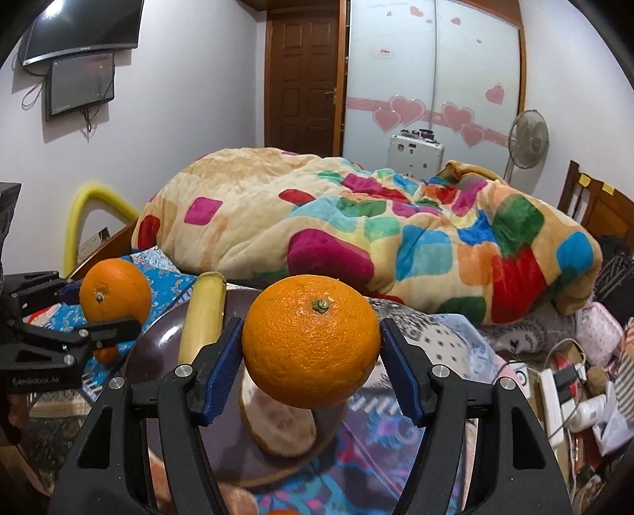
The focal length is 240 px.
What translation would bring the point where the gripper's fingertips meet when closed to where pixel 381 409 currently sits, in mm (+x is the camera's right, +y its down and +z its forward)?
(56, 79, 33)

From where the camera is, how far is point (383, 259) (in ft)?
1.398

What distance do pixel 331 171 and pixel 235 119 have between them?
1.768 metres

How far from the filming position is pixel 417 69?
50.24 inches

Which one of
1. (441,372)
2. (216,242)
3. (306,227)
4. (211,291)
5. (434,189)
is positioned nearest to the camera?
(441,372)

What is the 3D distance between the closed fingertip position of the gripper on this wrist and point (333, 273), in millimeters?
273

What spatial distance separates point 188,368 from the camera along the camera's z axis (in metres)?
0.073

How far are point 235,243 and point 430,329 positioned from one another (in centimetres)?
38.1

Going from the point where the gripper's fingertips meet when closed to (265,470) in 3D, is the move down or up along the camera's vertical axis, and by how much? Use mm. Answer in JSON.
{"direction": "down", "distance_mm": 91}

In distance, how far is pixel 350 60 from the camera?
1391 millimetres

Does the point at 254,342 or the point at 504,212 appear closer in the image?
the point at 254,342

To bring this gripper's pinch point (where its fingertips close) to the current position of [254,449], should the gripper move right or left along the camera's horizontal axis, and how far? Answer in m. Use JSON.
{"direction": "left", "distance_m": 0.038}

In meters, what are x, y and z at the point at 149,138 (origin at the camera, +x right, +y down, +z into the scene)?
(-0.988, -0.762, 1.125)

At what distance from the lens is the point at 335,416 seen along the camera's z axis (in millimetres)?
142

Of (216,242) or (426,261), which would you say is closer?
(426,261)

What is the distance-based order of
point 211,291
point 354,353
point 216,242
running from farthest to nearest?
1. point 216,242
2. point 211,291
3. point 354,353

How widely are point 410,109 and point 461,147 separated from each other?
1.634 ft

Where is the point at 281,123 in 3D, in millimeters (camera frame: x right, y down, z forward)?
(-313, -1517, 2345)

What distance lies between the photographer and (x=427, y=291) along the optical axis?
39.9 centimetres

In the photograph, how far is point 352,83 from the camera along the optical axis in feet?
4.926

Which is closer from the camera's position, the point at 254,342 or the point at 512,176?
the point at 254,342

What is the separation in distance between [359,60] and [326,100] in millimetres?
743

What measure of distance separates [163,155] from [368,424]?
1735 mm

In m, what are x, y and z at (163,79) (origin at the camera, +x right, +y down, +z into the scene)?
(-0.940, -1.179, 1.022)

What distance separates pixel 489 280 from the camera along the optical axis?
376 mm

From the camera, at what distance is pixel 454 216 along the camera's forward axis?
63.7 centimetres

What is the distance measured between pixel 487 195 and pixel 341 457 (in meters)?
0.687
